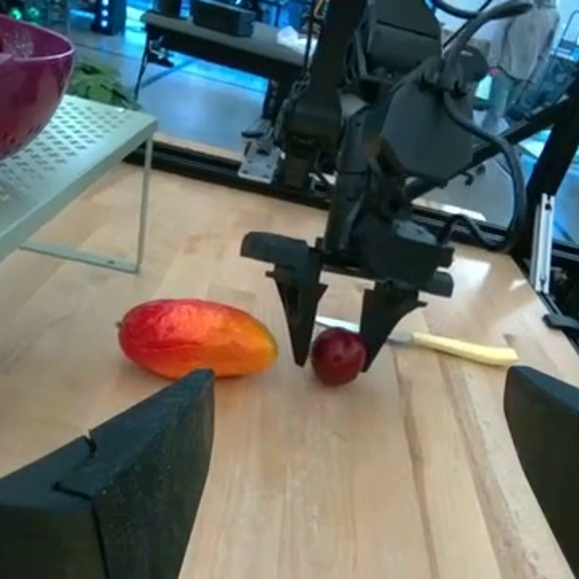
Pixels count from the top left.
Q: To carry the dark red fruit seen at [340, 351] over to the red-orange-yellow oblong fruit seen at [182, 335], should the arm head toward the right side of the frame? Format: JSON
A: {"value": "no"}
Q: If a push sent the red-orange-yellow oblong fruit seen at [182, 335] sliding away from the dark red fruit seen at [340, 351], which direction would it head from the camera's viewpoint, left or right? Format: JSON
A: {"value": "left"}
